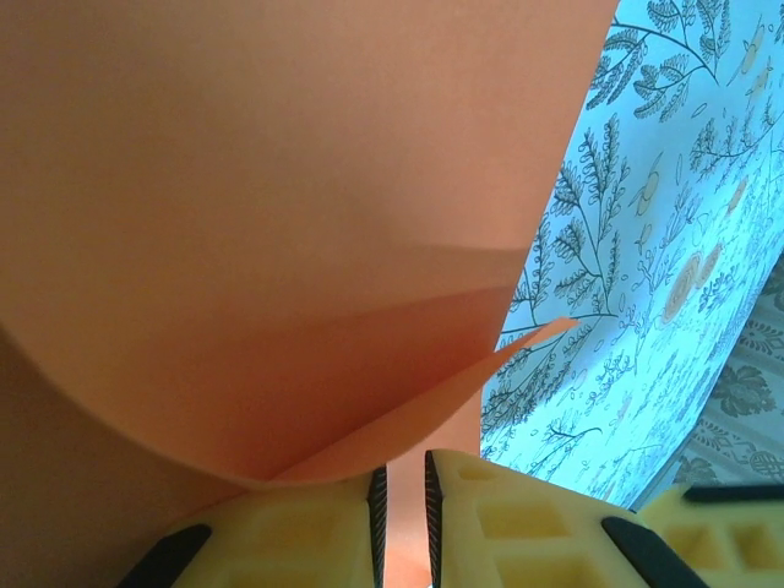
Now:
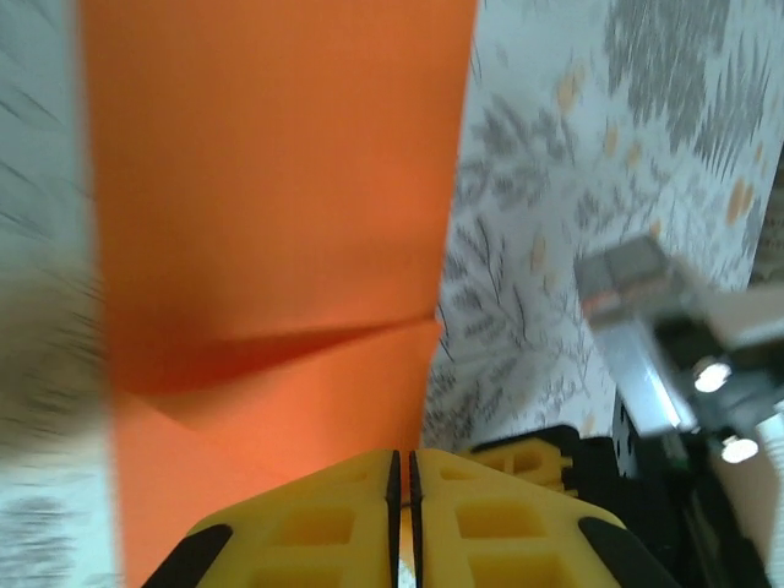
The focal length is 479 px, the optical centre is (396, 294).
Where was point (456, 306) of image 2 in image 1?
[556, 251]
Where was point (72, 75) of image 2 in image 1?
out of view
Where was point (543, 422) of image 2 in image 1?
[592, 402]
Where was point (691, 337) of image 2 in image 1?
moved
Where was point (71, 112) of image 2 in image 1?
out of view
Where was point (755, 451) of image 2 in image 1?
moved
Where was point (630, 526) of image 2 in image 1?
moved
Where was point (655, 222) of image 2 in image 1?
[745, 177]
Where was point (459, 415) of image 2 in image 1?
[524, 395]
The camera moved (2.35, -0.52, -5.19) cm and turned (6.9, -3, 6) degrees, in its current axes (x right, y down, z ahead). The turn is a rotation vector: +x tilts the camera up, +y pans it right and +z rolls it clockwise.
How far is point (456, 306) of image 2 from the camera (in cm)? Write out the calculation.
Match in image 1: (556, 251)
Lens distortion: small
Without the rotation = (556, 251) rotated by (-6.9, 3, -6) degrees = (581, 290)
Parallax in x = 581 - 456 = 125 px
Pixels from centre = 581 - 396 = 185 px
Depth = (focal length * move right - pixels from centre * move ahead) / parallax = (479 * 2.35 - 185 * (-5.19)) / 125 = (1125.65 - (-960.15)) / 125 = 2085.8 / 125 = 16.7 cm
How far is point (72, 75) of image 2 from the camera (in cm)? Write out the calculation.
Match in image 1: out of view, so can't triangulate
Depth: about 7.9 cm
